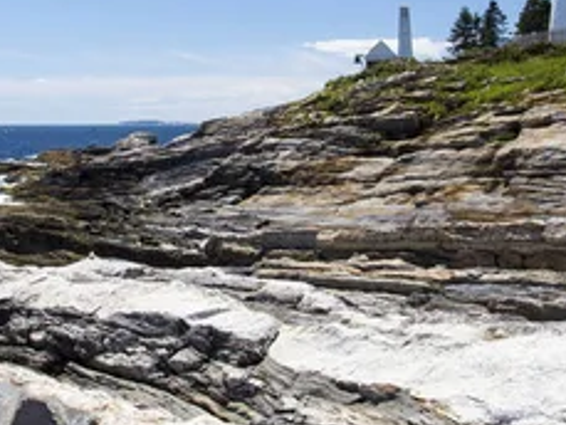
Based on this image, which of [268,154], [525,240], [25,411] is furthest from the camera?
[268,154]

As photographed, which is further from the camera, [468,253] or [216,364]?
[468,253]

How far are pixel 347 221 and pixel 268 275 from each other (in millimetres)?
3284

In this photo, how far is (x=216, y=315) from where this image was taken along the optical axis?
67.1 feet

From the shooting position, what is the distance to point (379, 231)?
24.7 meters

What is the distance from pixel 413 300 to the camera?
21.2 m

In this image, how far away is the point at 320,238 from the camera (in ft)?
84.9

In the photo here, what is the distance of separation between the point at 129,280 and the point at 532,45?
102 ft

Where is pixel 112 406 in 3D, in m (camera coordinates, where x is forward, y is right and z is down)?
(17.78, -3.59, 4.02)

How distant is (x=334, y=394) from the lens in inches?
676

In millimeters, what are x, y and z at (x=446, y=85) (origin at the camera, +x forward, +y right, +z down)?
(38675, 7648, -6018)

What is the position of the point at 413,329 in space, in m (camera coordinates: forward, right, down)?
(18.91, 2.90, 2.56)

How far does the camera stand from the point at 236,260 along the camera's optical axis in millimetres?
27779

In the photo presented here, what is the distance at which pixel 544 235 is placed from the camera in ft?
71.5

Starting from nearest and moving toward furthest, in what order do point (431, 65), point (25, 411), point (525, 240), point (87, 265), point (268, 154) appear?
point (25, 411)
point (525, 240)
point (87, 265)
point (268, 154)
point (431, 65)

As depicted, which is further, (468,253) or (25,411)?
(468,253)

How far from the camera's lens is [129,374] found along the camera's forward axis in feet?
66.3

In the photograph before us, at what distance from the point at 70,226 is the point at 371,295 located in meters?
18.1

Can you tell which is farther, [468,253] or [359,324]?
[468,253]

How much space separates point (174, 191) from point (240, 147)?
12.2ft

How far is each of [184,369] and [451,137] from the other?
50.1 ft

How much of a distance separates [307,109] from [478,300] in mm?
23461

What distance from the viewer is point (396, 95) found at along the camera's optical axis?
126ft
